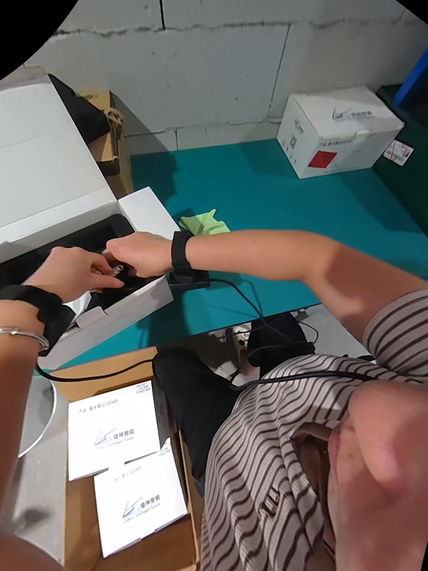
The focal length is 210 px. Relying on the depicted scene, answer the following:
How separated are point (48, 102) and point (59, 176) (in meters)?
0.111

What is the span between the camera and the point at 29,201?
373 mm

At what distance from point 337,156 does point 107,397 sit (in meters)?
1.029

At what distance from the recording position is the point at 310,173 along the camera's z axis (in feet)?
2.153

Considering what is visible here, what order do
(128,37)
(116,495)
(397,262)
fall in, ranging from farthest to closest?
(116,495), (397,262), (128,37)

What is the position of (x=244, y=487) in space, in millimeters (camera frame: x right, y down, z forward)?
(31, 203, 211)

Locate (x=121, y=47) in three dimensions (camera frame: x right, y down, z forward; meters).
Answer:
(-0.202, -0.523, 0.460)

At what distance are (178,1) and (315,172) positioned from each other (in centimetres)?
50.3

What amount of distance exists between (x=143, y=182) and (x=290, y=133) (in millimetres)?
499

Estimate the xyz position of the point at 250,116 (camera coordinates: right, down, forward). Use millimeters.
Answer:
(118, -552, 686)

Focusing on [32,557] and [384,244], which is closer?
[32,557]

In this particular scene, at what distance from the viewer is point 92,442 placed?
64.5 centimetres

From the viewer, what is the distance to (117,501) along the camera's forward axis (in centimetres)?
69.5

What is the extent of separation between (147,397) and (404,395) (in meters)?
0.778

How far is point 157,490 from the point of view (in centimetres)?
71.2

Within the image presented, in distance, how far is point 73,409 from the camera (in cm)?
67.5

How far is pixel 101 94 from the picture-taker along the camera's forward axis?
0.499m

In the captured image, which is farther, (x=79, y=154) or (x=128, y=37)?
(x=128, y=37)

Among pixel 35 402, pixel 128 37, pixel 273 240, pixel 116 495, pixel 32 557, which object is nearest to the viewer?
pixel 32 557

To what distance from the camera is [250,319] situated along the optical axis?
1.558 feet

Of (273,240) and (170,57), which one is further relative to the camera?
(170,57)

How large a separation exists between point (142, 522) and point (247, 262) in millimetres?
927

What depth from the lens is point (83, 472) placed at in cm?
61.7
